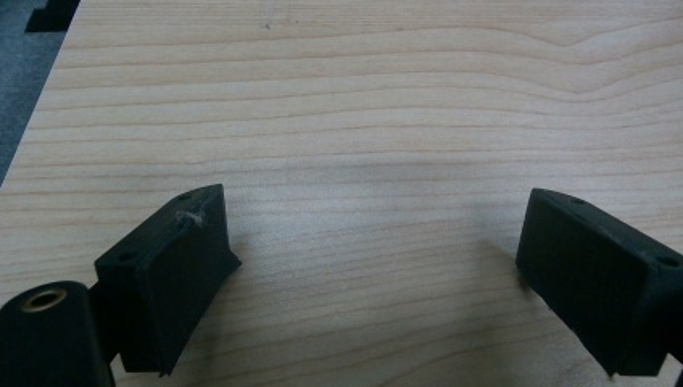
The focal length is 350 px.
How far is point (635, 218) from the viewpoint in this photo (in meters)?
0.109

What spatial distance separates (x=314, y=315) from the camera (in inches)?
3.84

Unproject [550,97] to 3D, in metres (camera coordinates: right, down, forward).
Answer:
(0.079, -0.036, 0.131)

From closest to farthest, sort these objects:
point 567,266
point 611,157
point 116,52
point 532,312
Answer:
point 567,266, point 532,312, point 611,157, point 116,52

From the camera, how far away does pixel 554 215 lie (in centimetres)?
7.8

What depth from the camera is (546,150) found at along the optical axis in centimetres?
12.1

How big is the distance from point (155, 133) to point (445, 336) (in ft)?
0.381

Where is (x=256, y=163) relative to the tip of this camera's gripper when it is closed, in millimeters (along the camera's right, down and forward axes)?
(-38, -18, 6)

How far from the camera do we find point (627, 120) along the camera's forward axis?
12.6cm

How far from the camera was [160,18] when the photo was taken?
0.148m

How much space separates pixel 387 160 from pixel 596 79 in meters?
0.091

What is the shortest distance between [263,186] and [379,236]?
41 mm

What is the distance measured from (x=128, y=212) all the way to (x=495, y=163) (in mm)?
122

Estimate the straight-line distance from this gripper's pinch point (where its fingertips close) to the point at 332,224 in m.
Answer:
0.013

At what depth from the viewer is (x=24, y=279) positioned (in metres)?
0.102

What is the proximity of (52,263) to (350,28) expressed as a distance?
0.135 meters

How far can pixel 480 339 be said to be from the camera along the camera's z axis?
0.309ft

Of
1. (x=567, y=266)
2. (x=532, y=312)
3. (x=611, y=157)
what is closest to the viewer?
(x=567, y=266)

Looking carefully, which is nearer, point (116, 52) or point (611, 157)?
point (611, 157)

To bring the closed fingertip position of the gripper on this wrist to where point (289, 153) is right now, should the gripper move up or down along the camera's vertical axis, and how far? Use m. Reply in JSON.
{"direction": "up", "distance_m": 0.021}

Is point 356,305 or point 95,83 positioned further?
point 95,83

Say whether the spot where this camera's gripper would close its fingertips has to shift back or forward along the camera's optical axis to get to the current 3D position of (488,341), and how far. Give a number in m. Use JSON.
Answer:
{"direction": "back", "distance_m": 0.019}

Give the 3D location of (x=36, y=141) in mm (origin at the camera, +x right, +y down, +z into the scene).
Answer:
(-108, -19, 123)

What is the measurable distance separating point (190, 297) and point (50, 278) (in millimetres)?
62

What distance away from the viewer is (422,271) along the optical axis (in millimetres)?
103

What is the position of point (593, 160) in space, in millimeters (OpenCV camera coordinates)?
(86, -11, 119)

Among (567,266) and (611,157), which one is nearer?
(567,266)
